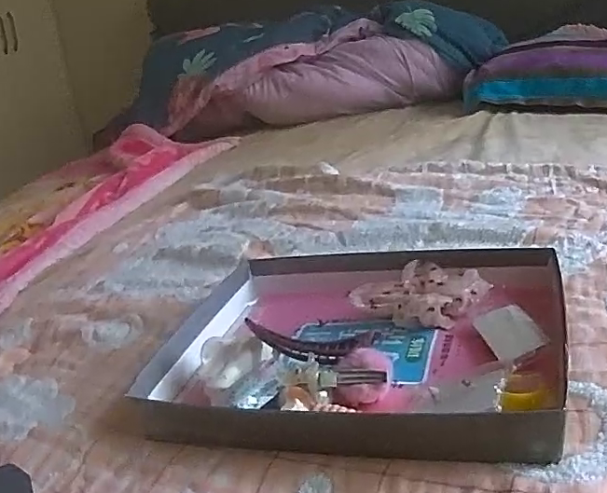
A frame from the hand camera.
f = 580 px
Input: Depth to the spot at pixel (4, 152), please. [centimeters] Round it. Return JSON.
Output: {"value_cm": 258}
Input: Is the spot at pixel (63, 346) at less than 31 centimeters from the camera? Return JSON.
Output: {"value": false}
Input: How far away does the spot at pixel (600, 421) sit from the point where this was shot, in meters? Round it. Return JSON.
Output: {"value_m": 0.31}
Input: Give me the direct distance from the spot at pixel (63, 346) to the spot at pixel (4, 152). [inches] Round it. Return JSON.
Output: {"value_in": 96}
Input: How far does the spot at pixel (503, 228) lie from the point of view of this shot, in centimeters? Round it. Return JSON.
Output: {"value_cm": 61}
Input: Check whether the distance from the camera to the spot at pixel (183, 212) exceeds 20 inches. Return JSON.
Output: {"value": true}
